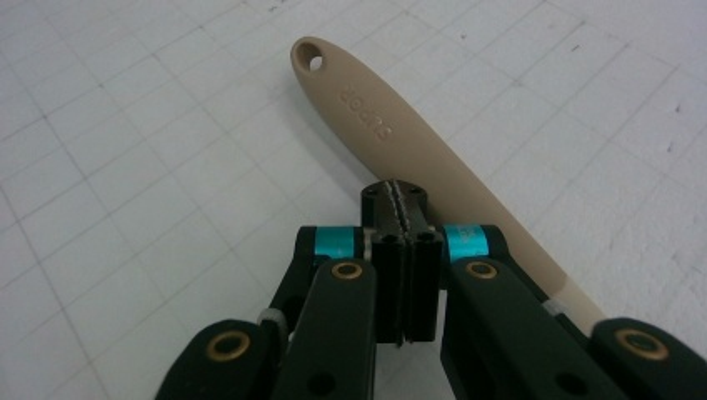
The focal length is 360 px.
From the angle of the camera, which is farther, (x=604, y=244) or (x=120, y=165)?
(x=120, y=165)

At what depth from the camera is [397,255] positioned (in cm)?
7.0

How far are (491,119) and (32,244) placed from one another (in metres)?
0.160

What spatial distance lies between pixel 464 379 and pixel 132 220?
110mm

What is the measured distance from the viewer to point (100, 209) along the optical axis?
0.121 meters

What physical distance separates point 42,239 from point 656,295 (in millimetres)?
187

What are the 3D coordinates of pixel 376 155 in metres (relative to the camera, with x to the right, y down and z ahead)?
(0.006, -0.012, 0.101)

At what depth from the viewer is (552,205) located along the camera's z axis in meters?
0.114

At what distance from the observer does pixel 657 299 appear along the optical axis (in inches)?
3.95

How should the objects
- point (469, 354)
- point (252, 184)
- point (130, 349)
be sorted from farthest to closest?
point (252, 184)
point (130, 349)
point (469, 354)

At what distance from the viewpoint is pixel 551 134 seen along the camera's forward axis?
12.7 cm

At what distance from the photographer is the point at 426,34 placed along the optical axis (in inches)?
5.98

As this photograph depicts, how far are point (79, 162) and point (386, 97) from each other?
113 mm

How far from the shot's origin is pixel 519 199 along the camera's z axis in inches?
4.56

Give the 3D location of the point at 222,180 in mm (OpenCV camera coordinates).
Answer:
(-45, -6, 124)

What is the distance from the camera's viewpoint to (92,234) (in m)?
0.117

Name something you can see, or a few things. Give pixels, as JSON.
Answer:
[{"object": "handle", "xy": [314, 59]}]

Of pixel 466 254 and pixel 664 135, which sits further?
pixel 664 135
